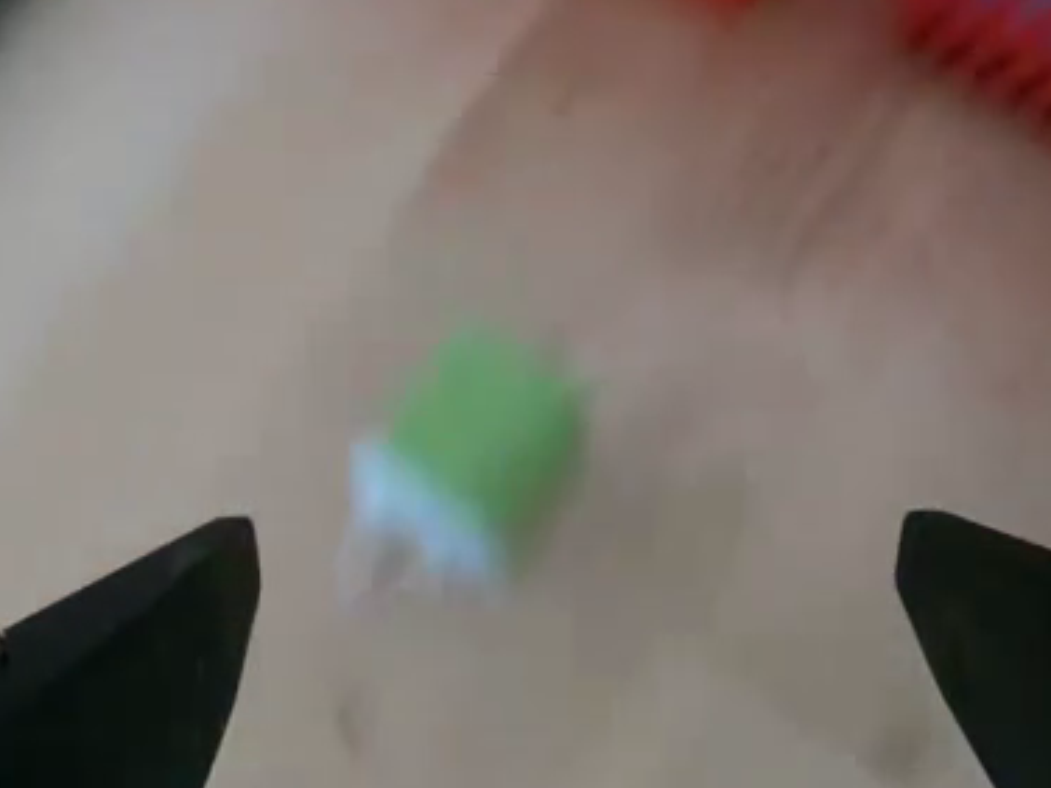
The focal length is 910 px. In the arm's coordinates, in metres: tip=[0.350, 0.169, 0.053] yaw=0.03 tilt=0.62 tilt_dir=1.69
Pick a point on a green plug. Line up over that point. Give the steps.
Green plug: pixel (479, 445)
Spot straight below the gripper: (567, 579)
Offset right in the image ≈ -0.016 m
Offset up in the image ≈ 0.024 m
Image right, in the arm's axes = (cos(yaw), sin(yaw)) = (cos(0.03), sin(0.03)) = (1.000, 0.030)
Image up, in the arm's axes = (-sin(yaw), cos(yaw)) = (-0.030, 1.000)
Move = offset right * image right + offset up * image up = -0.016 * (1.000, 0.030) + 0.024 * (-0.030, 1.000) = (-0.017, 0.024) m
Target = tip + move = (0.350, 0.169) + (-0.017, 0.024) = (0.333, 0.193) m
Length of the move = sqrt((-0.017)^2 + 0.024^2) = 0.029 m
Lined up to begin with (within 0.02 m)? 0.029 >= 0.02, so no
